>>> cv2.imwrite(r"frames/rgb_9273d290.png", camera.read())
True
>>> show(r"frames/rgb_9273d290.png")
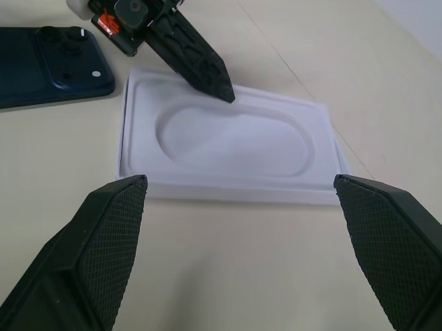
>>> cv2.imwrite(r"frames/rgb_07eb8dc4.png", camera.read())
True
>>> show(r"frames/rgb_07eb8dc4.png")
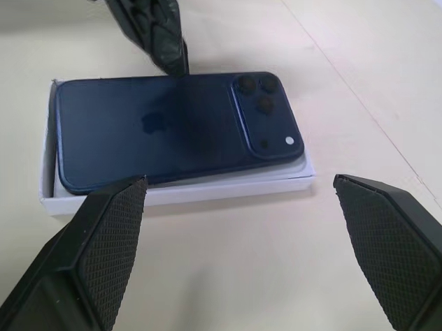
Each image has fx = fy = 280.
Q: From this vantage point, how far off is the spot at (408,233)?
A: 64 mm
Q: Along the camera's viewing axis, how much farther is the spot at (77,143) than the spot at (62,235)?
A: 105 mm
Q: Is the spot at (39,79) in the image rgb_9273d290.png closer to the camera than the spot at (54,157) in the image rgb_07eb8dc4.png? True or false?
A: false
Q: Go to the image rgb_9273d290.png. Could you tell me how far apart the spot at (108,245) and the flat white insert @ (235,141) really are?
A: 151 mm
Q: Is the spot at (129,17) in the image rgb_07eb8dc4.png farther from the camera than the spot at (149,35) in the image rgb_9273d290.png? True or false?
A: false
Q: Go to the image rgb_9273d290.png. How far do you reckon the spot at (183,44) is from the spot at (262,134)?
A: 89 mm
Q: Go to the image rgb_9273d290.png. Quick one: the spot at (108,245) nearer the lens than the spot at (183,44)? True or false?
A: true
